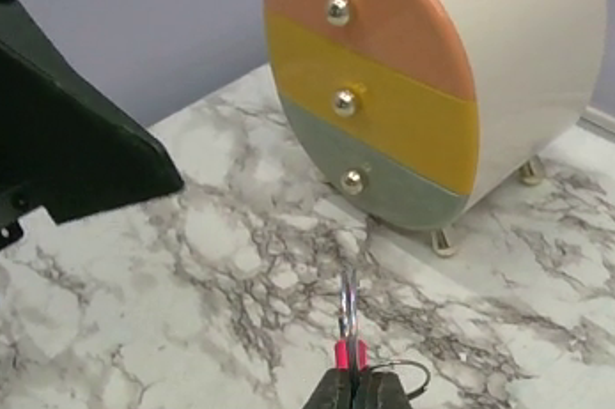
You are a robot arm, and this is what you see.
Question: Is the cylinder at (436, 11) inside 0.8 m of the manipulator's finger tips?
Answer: yes

